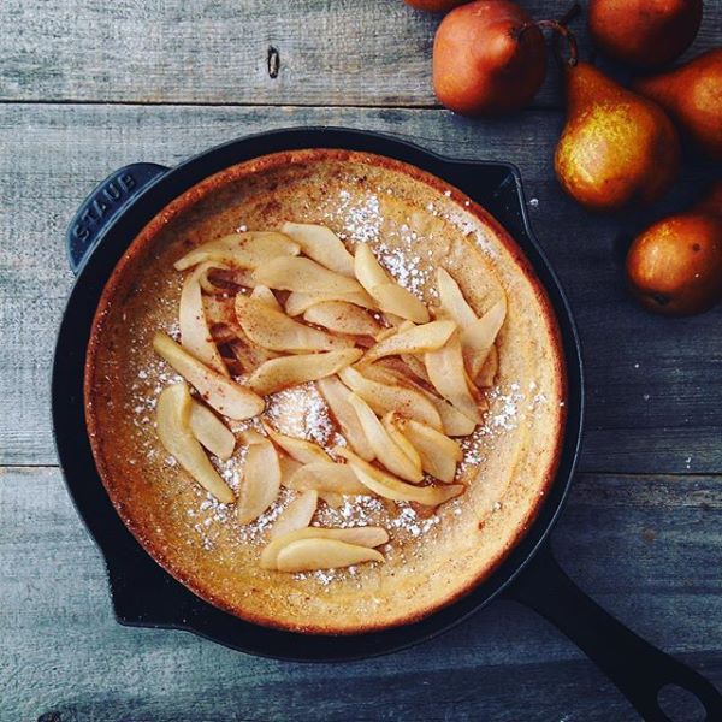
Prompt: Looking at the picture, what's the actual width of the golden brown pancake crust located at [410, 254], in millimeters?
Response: That'd be about 253 millimeters.

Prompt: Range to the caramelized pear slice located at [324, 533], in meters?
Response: The camera is 0.693 meters from the caramelized pear slice located at [324, 533].

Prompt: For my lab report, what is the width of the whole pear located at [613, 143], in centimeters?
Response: Looks like 6.5 centimeters.

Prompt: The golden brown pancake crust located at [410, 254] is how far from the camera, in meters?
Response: Estimated at 0.697 meters.

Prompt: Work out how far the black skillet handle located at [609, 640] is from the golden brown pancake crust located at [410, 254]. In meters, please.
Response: approx 0.230 meters

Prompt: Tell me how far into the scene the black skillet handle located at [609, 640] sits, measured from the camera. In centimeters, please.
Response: I'd estimate 69.1 centimeters.

